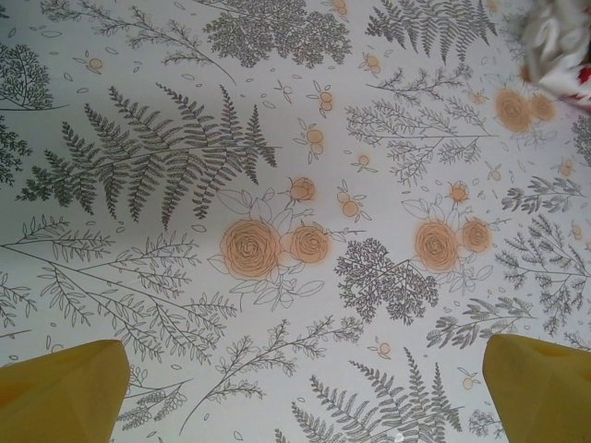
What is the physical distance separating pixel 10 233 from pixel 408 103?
299mm

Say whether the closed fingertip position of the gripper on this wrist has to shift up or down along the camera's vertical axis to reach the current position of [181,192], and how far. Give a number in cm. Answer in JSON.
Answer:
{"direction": "up", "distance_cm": 5.4}

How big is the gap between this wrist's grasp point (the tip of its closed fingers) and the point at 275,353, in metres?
0.144

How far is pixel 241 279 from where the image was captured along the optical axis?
232 mm

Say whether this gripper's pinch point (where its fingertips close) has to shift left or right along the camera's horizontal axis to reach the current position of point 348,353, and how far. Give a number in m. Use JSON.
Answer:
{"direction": "right", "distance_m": 0.032}

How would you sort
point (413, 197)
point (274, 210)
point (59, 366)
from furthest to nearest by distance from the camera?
1. point (413, 197)
2. point (274, 210)
3. point (59, 366)

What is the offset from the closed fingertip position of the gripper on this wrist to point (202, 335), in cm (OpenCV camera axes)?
(-6.0, 3.4, 12.4)

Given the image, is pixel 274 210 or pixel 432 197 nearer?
pixel 274 210

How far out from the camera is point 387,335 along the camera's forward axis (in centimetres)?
25.3

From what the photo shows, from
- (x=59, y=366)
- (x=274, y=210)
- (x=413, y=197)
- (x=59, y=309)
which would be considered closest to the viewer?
(x=59, y=366)

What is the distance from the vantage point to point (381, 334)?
0.252m

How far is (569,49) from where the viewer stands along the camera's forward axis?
13.84 inches

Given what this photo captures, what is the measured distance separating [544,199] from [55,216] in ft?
1.281

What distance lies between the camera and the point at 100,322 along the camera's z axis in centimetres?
20.3

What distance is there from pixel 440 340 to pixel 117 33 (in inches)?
12.45

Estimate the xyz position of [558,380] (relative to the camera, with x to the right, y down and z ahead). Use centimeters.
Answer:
(5.0, 3.0, 6.8)

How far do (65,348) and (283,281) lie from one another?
13.0 centimetres

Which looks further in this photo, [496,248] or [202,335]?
[496,248]

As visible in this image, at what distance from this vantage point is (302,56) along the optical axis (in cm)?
28.7

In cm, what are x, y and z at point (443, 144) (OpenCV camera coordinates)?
(12.5, -6.7, 30.9)

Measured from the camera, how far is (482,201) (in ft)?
1.010

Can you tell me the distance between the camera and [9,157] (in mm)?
208

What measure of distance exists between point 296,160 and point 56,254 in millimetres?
163

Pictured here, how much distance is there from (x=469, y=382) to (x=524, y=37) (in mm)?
353

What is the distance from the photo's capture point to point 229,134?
0.253 m

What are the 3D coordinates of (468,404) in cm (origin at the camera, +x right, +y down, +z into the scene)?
(12.4, 13.3, 26.0)
